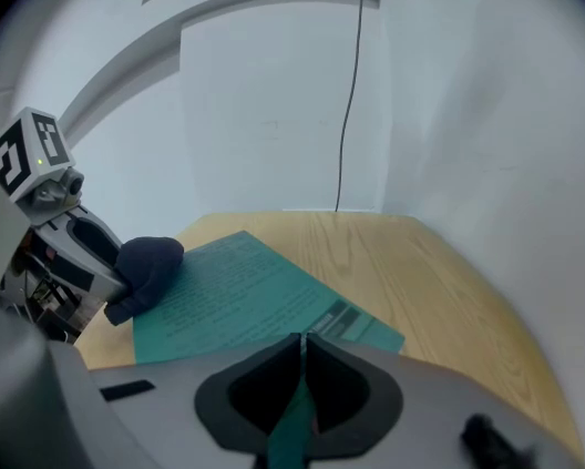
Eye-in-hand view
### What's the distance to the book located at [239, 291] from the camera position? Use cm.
Somewhere near 15.1 centimetres.

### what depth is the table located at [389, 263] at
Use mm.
It's roughly 236 millimetres from the lens.

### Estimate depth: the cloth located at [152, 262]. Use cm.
The camera is 13.1 centimetres from the cloth located at [152, 262].

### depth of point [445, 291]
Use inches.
Point [445, 291] sits about 6.8 inches away.

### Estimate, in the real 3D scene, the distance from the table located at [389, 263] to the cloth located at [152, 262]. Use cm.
My estimate is 30.4 centimetres.

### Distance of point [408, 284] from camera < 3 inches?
nope

